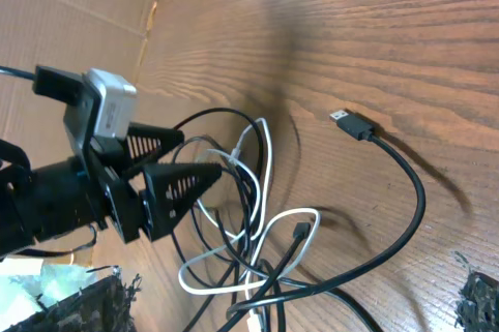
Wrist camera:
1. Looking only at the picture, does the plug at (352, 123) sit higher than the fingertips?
Yes.
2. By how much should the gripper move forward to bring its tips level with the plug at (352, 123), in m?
Roughly 0.178 meters.
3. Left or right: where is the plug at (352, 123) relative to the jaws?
Right.
